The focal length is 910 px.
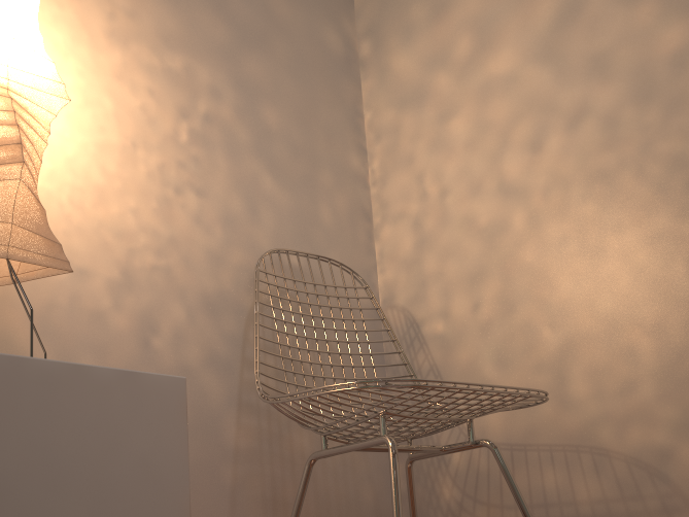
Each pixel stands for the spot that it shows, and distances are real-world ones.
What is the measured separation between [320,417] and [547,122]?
35.4 inches

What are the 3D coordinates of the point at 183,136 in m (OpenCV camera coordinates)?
(-0.36, -0.27, 2.09)

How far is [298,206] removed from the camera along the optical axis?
2.33 m

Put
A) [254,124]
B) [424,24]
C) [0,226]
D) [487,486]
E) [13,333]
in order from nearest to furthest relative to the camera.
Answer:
[0,226] < [13,333] < [487,486] < [254,124] < [424,24]

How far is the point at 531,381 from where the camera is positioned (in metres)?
2.11

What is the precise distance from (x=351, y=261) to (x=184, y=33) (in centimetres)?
70

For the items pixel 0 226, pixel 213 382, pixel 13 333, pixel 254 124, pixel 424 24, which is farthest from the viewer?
pixel 424 24

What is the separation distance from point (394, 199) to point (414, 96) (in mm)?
286

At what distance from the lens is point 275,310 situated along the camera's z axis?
2.16 meters

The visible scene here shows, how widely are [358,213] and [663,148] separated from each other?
836mm

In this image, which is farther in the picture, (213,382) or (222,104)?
(222,104)

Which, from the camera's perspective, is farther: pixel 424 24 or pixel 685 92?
pixel 424 24

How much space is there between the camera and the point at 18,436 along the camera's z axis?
110 centimetres

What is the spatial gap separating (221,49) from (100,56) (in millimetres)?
376

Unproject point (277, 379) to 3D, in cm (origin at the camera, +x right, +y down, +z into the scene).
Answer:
(-14, 26, 192)

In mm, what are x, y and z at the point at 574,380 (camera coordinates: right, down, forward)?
(521, 276, 2033)

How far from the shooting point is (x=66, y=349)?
171 cm

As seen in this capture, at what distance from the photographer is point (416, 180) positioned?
2472 mm

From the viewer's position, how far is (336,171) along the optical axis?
97.8 inches

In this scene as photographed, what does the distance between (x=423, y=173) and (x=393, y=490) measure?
1.10 meters

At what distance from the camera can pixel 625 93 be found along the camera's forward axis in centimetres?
210

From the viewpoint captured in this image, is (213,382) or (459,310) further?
(459,310)

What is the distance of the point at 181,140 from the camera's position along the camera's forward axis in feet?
6.85
